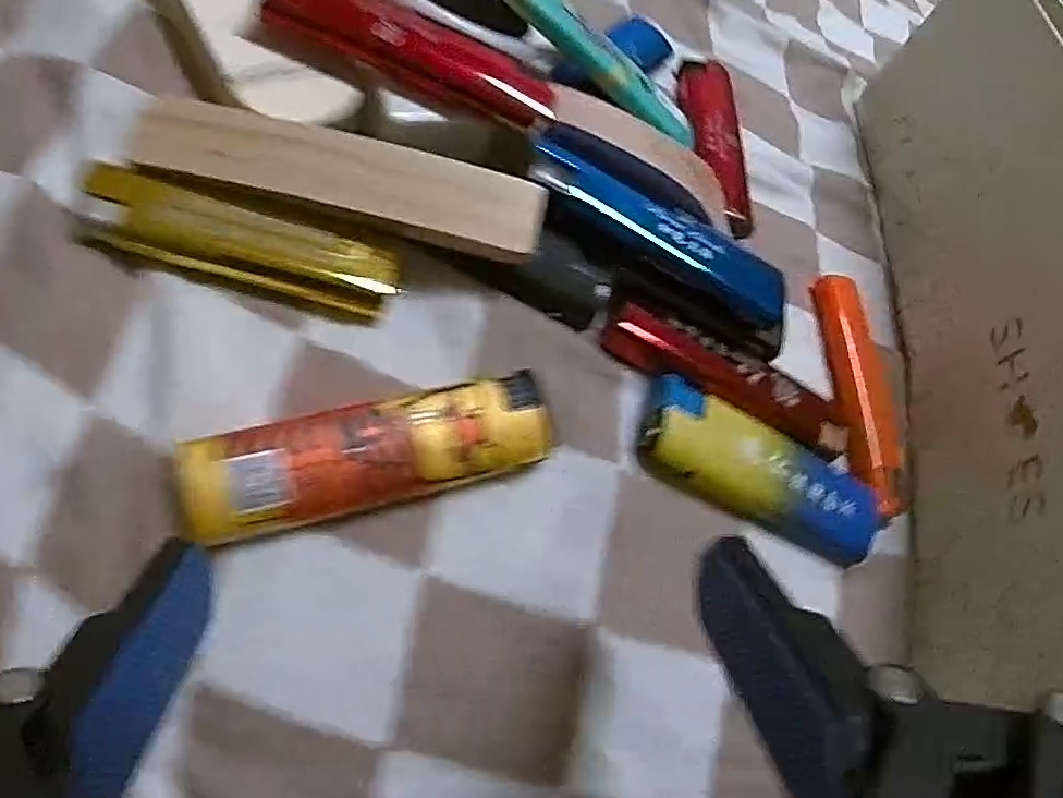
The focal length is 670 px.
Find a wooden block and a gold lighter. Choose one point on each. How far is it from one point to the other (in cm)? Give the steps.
Wooden block: pixel (457, 205), depth ≈ 14.7 cm
Gold lighter: pixel (156, 219), depth ≈ 13.8 cm
Difference across the image ≈ 6.8 cm
Depth difference = 14.7 - 13.8 = 0.9 cm
Total distance = √(difference across the image² + depth difference²) = √(6.8² + 0.9²) = 6.9 cm
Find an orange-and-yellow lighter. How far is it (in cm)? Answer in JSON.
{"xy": [857, 367], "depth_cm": 18.4}
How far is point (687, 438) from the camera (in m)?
0.153
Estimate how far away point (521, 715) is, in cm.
12.8
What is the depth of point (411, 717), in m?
0.123
